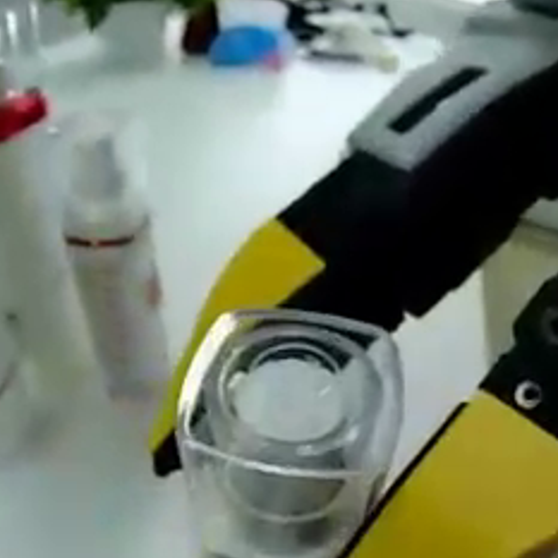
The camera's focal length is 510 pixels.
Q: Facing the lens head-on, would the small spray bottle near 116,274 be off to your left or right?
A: right
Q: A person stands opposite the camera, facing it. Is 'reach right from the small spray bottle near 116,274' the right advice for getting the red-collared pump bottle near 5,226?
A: yes
